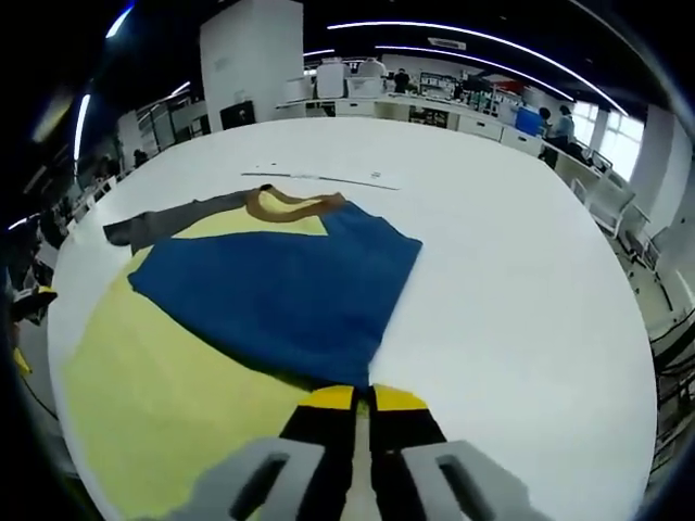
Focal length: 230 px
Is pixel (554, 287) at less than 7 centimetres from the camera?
No.
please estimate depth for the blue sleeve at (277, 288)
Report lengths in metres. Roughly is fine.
0.17
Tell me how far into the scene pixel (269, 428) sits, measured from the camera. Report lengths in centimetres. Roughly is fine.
11
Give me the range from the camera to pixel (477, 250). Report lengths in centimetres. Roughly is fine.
21
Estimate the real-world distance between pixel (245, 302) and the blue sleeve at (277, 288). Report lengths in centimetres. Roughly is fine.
3
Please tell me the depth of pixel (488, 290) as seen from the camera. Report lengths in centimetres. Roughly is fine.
18
